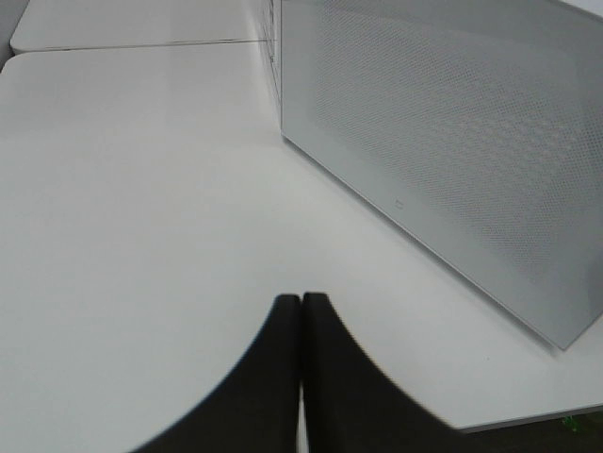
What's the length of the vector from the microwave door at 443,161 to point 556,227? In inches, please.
3.7 in
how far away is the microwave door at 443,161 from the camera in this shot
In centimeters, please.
36.9 cm
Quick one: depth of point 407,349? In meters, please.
0.383 m
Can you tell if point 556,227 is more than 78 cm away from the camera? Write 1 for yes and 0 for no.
0
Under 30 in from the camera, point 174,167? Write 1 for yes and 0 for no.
1
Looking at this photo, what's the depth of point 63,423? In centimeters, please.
34.0 cm
